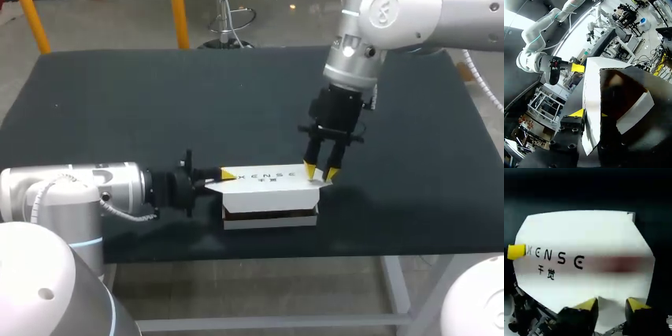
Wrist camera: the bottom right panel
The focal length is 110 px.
Query: how much behind the surface at <660, 235> is the surface at <536, 320>
(in centimetres)
Result: roughly 274.1 cm
Query: how much behind the lid near <584, 244> is the surface at <523, 305>
(in centimetres)
Result: roughly 199.5 cm
Query: how much behind the surface at <628, 218> is the surface at <591, 286>
(in centimetres)
Result: roughly 2.3 cm
Query: Need depth of the surface at <616, 284> from the camera. (in centimetres)
Result: roughly 12.4 cm
Query: depth from camera for the surface at <584, 226>
(in centimetres)
Result: roughly 13.9 cm
